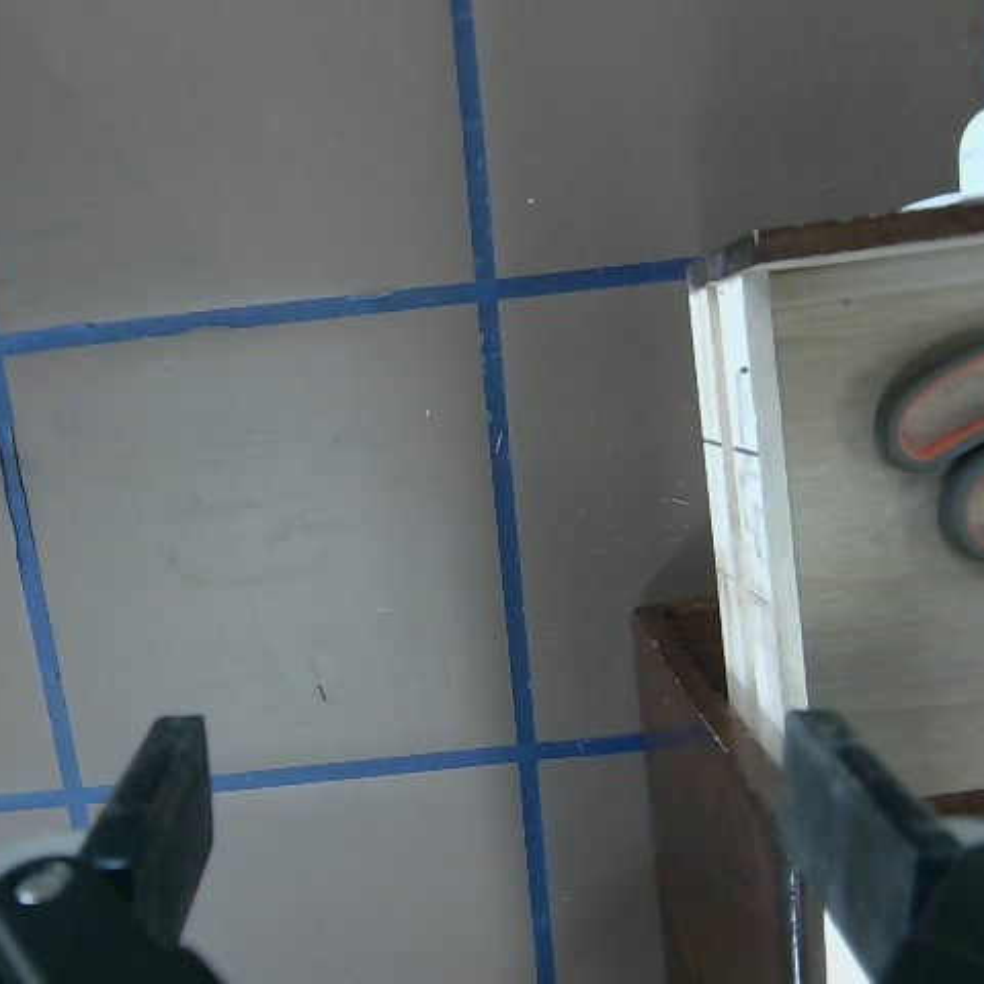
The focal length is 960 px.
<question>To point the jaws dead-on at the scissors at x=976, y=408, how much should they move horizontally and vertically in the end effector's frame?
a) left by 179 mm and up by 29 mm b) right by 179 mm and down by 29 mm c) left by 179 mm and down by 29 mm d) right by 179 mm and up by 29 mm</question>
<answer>d</answer>
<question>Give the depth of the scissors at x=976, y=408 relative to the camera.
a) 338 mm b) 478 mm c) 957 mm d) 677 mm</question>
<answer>a</answer>
